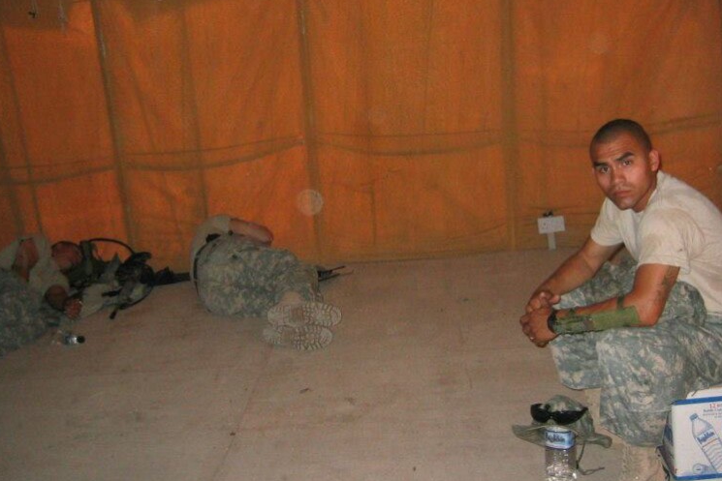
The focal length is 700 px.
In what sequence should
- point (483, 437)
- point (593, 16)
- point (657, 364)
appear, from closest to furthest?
point (657, 364)
point (483, 437)
point (593, 16)

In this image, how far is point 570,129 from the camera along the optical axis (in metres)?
4.85

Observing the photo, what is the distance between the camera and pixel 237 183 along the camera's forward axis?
5090 mm

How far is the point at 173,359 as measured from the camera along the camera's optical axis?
3.70m

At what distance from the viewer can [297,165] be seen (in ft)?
16.5

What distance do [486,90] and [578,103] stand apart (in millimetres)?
637

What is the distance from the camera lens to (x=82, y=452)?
9.42 ft

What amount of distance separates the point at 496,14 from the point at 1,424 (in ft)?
12.4

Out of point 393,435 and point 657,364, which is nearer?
point 657,364

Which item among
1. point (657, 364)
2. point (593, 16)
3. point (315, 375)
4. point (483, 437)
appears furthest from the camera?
point (593, 16)

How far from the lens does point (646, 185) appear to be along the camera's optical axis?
7.46ft

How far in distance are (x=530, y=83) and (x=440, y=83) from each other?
62 cm

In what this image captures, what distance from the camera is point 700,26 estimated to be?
465 cm

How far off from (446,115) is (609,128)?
268cm

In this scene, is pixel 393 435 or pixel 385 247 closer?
pixel 393 435

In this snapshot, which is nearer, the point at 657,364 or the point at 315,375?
the point at 657,364

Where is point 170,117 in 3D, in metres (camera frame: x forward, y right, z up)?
(5.01, -1.37, 0.88)

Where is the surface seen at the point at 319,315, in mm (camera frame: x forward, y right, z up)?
(3661, -217, -389)

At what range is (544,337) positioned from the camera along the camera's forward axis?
92.6 inches

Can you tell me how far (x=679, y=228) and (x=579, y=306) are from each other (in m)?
0.53

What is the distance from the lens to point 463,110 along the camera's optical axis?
4.87 metres

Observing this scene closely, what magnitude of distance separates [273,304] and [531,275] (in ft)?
5.46

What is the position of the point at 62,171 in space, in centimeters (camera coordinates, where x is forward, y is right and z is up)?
(514, -218, 50)
